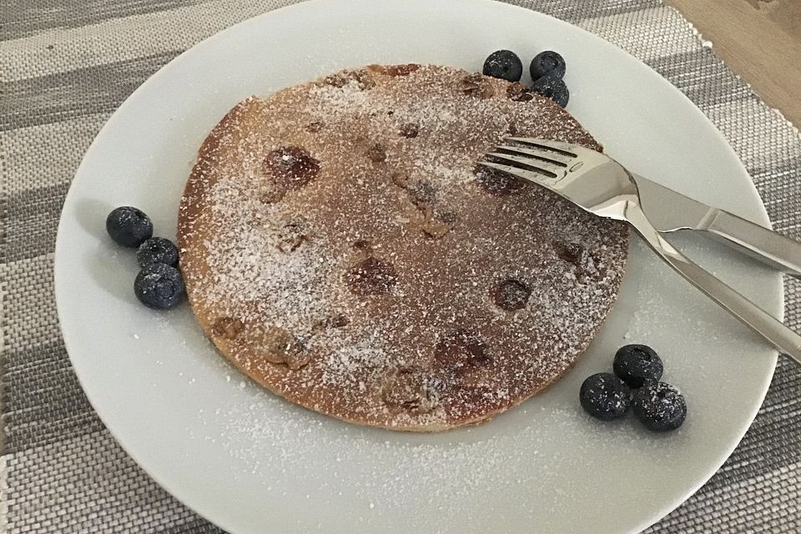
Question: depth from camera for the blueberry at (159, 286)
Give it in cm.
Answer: 40.5

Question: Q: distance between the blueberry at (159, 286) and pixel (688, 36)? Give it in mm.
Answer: 294

